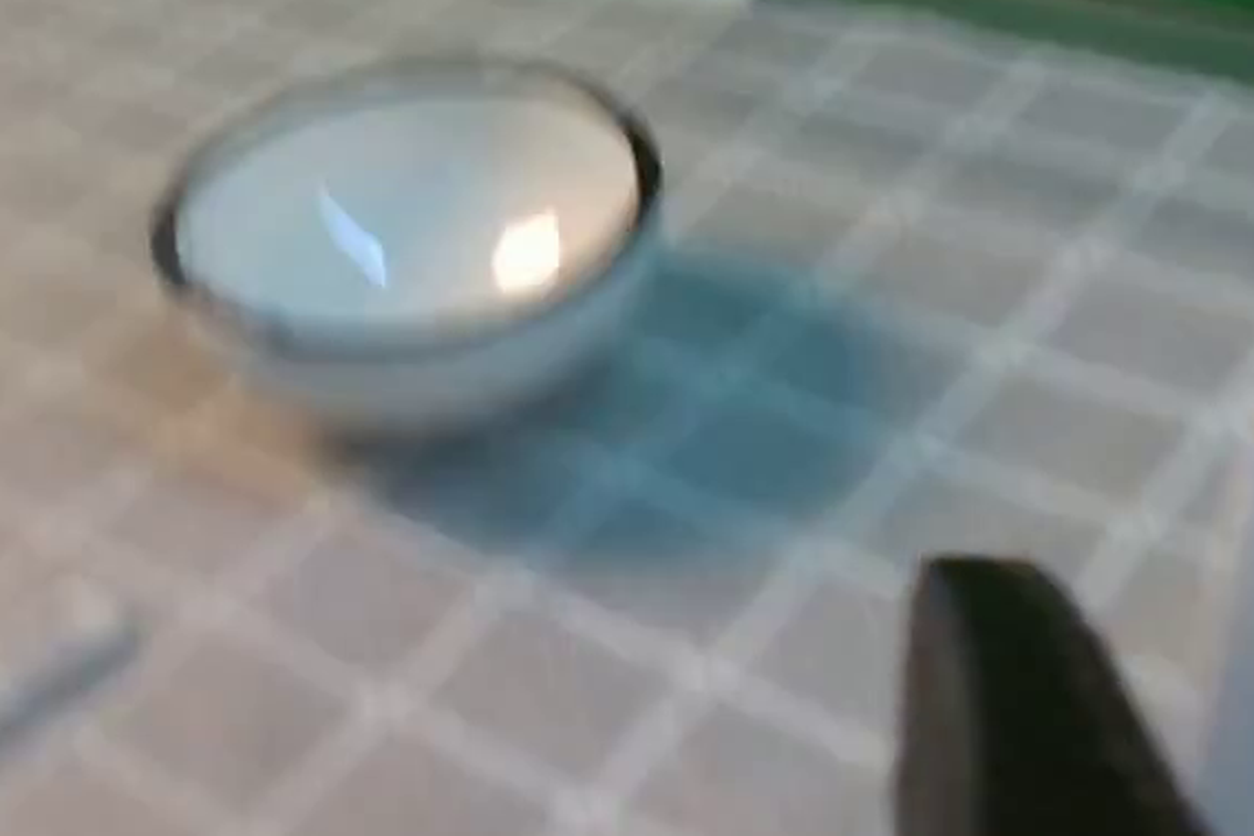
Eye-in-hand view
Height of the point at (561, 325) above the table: 4.2 cm
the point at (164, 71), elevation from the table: 0.0 cm
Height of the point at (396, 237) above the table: 2.7 cm
